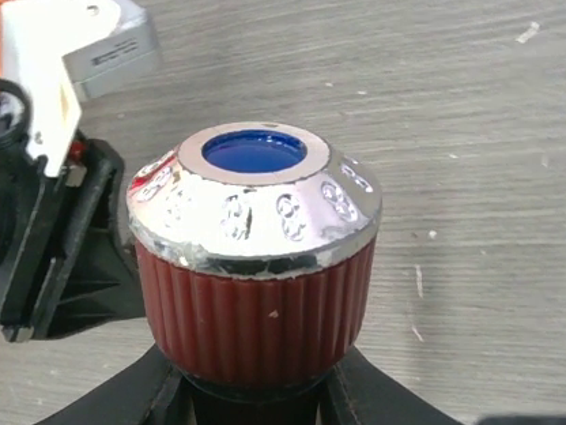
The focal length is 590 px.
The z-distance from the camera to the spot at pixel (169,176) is 88 millimeters.
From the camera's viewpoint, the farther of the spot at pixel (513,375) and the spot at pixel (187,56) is the spot at pixel (187,56).
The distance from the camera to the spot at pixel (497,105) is 304 millimeters.
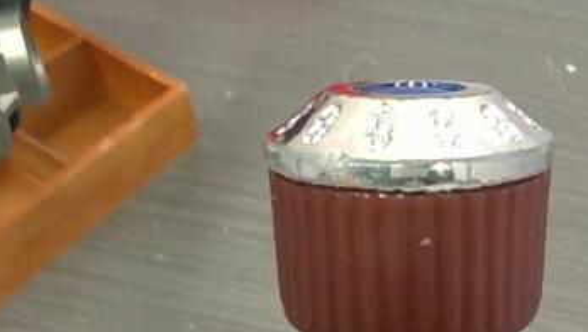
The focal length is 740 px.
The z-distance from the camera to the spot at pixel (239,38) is 595 millimeters.
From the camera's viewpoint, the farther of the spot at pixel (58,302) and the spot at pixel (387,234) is the spot at pixel (58,302).
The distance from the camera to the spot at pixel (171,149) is 505 millimeters.
